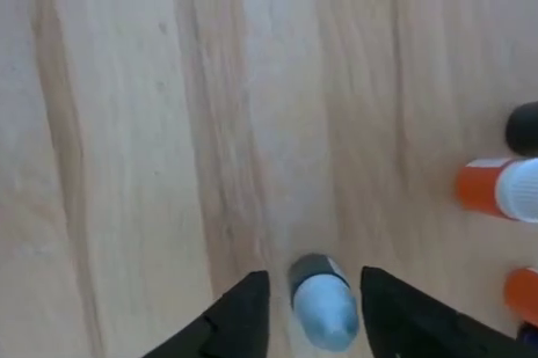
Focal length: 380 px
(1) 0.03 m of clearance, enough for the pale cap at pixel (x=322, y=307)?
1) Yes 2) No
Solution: 1)
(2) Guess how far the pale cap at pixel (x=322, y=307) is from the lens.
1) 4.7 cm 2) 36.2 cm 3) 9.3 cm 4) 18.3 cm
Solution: 3)
